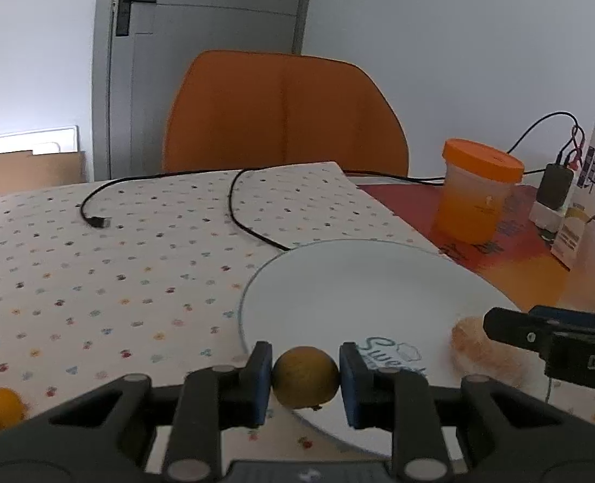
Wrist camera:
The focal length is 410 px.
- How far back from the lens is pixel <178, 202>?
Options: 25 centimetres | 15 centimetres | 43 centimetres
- 43 centimetres
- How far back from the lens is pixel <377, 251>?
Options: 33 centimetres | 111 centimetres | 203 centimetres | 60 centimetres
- 33 centimetres
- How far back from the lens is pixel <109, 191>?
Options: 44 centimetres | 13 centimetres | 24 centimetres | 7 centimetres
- 44 centimetres
